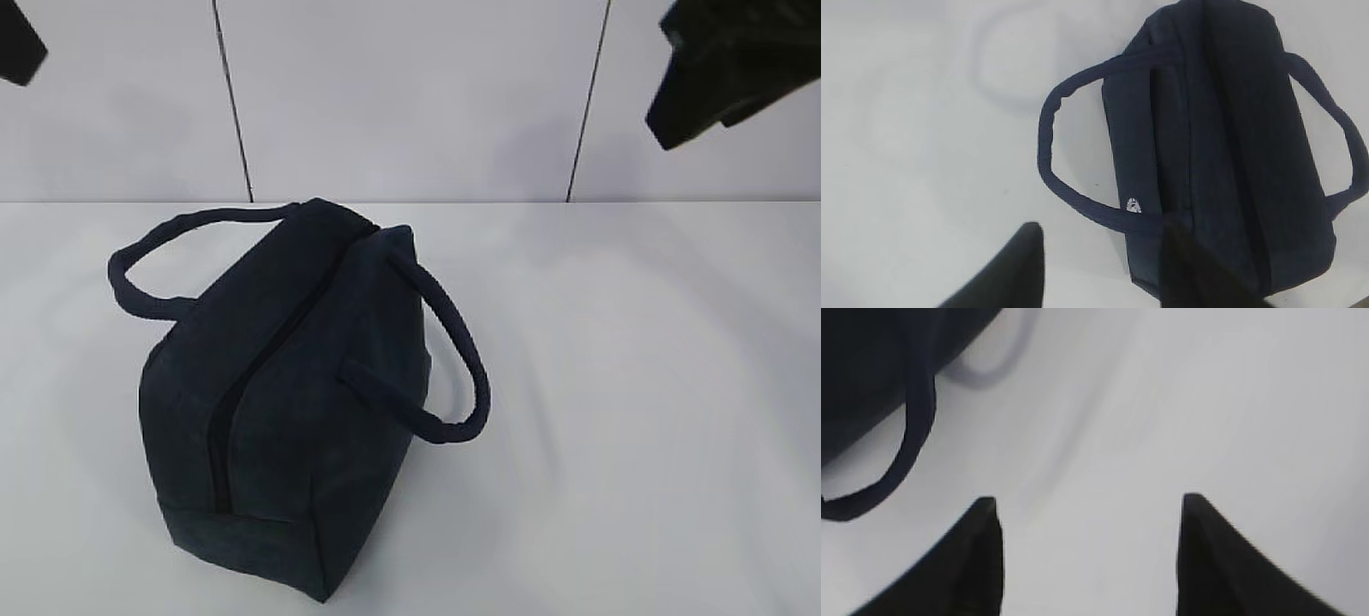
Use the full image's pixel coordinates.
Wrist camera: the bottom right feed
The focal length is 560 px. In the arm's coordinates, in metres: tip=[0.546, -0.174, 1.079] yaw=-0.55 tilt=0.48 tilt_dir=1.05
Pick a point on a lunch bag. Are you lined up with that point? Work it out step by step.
Lunch bag: pixel (828, 313)
Going straight down, the gripper lands at: (1084, 469)
Gap right in the image: about -0.125 m
Gap up in the image: about 0.085 m
Image right, in the arm's axes = (cos(yaw), sin(yaw)) = (cos(-0.55), sin(-0.55)) = (0.853, -0.523)
Image up, in the arm's axes = (-sin(yaw), cos(yaw)) = (0.523, 0.853)
Move = gap right * image right + gap up * image up = -0.125 * (0.853, -0.523) + 0.085 * (0.523, 0.853) = (-0.062, 0.138) m
Goal = tip + move = (0.546, -0.174) + (-0.062, 0.138) = (0.484, -0.036) m
Distance to move = sqrt((-0.062)^2 + 0.138^2) = 0.151 m
Lined up (within 0.02 m)? 0.151 >= 0.02, so no
